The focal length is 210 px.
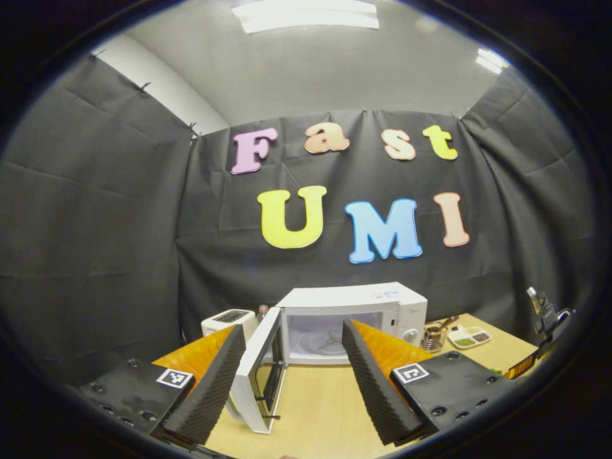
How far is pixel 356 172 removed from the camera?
1.040 metres

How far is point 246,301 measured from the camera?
94.9 cm

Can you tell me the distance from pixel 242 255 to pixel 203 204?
0.434 metres

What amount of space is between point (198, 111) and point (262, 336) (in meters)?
2.816

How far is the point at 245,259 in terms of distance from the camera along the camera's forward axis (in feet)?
3.228

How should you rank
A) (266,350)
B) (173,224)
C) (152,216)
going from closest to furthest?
(266,350) → (152,216) → (173,224)

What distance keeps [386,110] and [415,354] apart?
5.014 ft

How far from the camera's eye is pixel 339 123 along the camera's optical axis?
1.134 m

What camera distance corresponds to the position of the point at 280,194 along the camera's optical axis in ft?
3.455

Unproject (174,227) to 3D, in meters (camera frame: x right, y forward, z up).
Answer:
(-0.776, 1.028, 0.015)

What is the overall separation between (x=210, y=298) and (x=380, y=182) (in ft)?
3.818

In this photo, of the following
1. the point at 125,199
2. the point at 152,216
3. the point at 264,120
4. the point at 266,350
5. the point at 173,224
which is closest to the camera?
the point at 266,350

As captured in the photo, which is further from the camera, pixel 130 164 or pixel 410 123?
pixel 410 123

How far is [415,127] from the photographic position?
3.479 ft

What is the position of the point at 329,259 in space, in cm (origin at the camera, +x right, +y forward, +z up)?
(11.6, 96.1, -16.4)

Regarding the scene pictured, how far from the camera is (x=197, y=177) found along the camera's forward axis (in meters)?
1.151

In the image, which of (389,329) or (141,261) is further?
(141,261)

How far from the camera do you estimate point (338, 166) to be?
3.478 feet

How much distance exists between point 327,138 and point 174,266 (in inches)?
49.01

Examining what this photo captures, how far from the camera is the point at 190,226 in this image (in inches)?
41.11

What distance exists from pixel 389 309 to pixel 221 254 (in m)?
0.847

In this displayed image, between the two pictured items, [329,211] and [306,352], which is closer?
[306,352]

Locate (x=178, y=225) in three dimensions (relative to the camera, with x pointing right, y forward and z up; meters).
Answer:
(-0.775, 1.067, 0.033)
